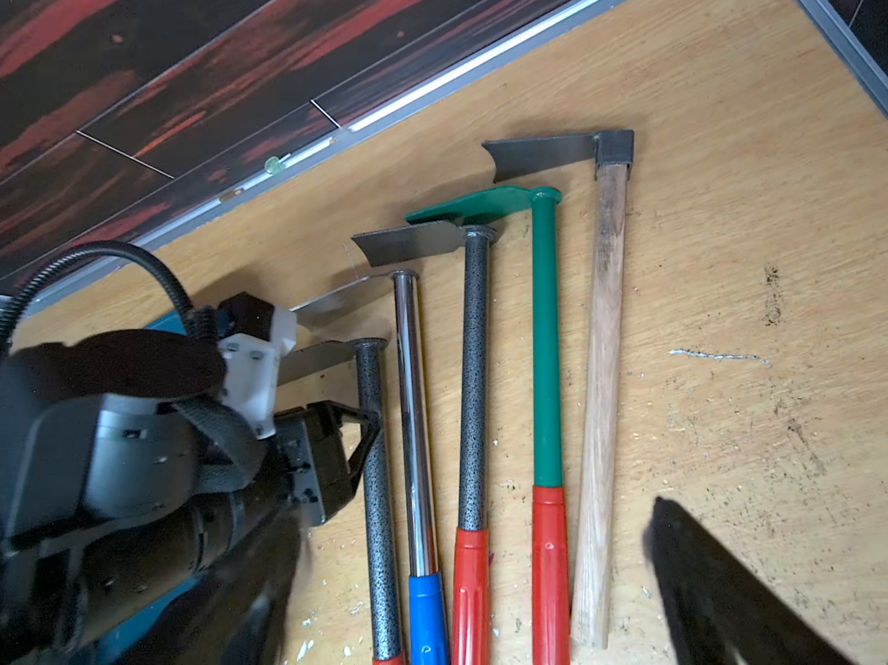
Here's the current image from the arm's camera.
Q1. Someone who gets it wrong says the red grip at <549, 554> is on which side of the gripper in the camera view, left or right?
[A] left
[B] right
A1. [A] left

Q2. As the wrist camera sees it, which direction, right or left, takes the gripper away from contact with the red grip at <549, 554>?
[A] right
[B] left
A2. [B] left

